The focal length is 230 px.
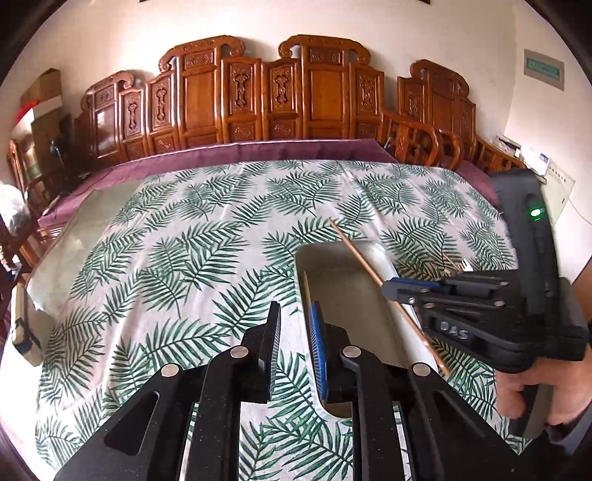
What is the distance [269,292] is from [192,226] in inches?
8.51

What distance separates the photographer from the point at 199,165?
35.20 inches

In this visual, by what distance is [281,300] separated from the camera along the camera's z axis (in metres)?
0.292

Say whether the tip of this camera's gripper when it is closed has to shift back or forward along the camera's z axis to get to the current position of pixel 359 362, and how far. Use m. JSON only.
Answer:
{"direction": "back", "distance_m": 0.059}

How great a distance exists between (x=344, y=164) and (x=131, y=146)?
129.9cm

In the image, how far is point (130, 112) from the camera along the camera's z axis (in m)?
0.919

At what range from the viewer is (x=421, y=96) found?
1019mm

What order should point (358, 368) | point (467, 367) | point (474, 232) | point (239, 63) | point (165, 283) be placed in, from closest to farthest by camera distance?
1. point (358, 368)
2. point (467, 367)
3. point (165, 283)
4. point (474, 232)
5. point (239, 63)

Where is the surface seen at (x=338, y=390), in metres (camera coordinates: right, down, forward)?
(0.014, 0.045, 0.063)

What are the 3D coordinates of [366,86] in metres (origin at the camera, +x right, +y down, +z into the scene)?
(0.403, -0.947, 1.000)

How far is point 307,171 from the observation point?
0.570m

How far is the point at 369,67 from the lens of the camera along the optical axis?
3.057ft

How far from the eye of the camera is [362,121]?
1112 mm

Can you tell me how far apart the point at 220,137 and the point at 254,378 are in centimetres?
129.8

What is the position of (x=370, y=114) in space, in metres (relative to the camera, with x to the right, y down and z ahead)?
(0.429, -0.790, 1.091)

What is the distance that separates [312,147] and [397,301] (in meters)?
1.001

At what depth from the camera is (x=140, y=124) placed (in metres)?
0.974

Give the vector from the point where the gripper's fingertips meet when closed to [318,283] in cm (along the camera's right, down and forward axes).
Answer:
(3.0, 0.9, 17.6)

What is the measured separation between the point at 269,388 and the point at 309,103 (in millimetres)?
1302

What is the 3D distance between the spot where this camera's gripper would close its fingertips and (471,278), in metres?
0.156

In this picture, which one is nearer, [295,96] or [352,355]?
[352,355]

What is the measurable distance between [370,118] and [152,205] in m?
1.202

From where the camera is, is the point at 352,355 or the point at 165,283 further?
the point at 165,283

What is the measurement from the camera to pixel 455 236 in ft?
1.303

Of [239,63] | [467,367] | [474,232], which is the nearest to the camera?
[467,367]

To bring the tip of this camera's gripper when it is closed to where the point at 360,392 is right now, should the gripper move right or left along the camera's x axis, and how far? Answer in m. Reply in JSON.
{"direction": "right", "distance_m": 0.020}
